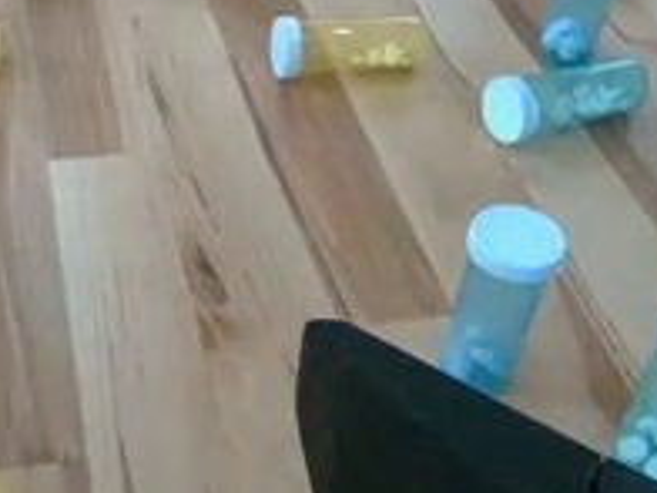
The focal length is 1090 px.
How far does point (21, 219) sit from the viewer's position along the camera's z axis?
0.399 m

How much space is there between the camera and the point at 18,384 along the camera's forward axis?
0.346 metres

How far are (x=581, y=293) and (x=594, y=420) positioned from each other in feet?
0.177

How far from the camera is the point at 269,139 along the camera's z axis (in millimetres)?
449

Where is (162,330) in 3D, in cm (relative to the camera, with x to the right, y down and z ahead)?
(-5.7, 2.9, 37.1)

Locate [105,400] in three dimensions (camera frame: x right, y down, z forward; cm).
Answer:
(-7.1, 5.0, 34.8)

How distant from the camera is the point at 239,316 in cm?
38.0

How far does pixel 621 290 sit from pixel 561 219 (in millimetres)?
36

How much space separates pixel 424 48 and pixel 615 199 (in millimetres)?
107

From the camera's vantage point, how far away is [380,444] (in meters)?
0.092

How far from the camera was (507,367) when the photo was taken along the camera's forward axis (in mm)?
369

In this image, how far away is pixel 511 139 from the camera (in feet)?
1.509

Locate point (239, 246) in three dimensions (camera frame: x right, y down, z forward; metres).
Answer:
(-0.033, 0.000, 0.403)

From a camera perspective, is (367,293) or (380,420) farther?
(367,293)

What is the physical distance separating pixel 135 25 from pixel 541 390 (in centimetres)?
24.4

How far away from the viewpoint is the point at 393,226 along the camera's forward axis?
0.421 metres

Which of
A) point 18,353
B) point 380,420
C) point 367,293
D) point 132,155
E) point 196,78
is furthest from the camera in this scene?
point 196,78

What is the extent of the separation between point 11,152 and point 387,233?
15.0 centimetres

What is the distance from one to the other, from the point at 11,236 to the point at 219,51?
14.4 centimetres

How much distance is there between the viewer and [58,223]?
1.312 feet

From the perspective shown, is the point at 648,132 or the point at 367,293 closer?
the point at 367,293

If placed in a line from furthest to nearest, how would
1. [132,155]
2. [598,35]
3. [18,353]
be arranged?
1. [598,35]
2. [132,155]
3. [18,353]

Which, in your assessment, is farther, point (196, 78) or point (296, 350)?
point (196, 78)
